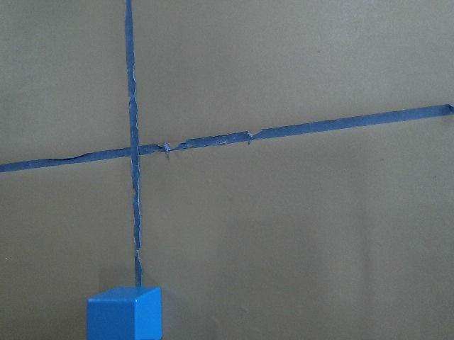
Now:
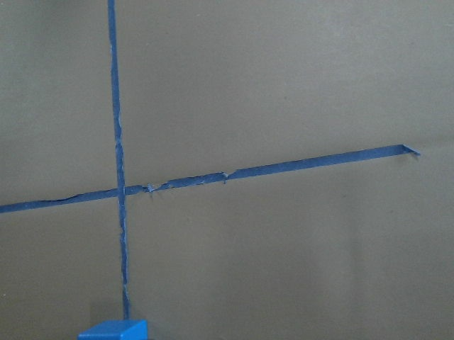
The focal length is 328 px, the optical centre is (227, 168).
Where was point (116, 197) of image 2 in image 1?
[129, 157]
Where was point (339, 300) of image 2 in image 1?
[372, 270]
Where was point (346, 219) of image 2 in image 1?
[382, 184]
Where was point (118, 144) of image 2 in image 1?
[132, 100]
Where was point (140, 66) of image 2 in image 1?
[157, 15]
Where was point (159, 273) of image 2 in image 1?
[175, 238]
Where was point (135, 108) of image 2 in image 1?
[151, 61]
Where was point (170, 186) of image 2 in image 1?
[189, 146]
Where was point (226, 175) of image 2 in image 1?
[251, 135]
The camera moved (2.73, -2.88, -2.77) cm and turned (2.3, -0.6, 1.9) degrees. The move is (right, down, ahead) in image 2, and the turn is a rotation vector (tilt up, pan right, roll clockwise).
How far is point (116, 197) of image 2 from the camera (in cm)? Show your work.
In image 1: (129, 157)
Lens distortion: small
Without the rotation = (129, 157) rotated by (-2.3, 0.6, -1.9) degrees = (133, 173)
Parallax in y = 173 - 197 = -24 px
Pixels from centre = 173 - 168 = 5 px
Depth = (focal length * move down - pixels from centre * move ahead) / parallax = (328 * (-2.88) - 5 * (-2.77)) / (-24) = (-944.64 - (-13.85)) / (-24) = -930.79 / (-24) = 38.8 cm
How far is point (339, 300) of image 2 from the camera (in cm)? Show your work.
In image 1: (372, 270)
Lens distortion: small
Without the rotation = (372, 270) rotated by (-2.3, 0.6, -1.9) degrees = (382, 280)
Parallax in x = 382 - 339 = 43 px
Pixels from centre = 382 - 227 = 155 px
Depth = (focal length * move right - pixels from centre * move ahead) / parallax = (328 * 2.73 - 155 * (-2.77)) / 43 = (895.44 - (-429.35)) / 43 = 1324.79 / 43 = 30.8 cm
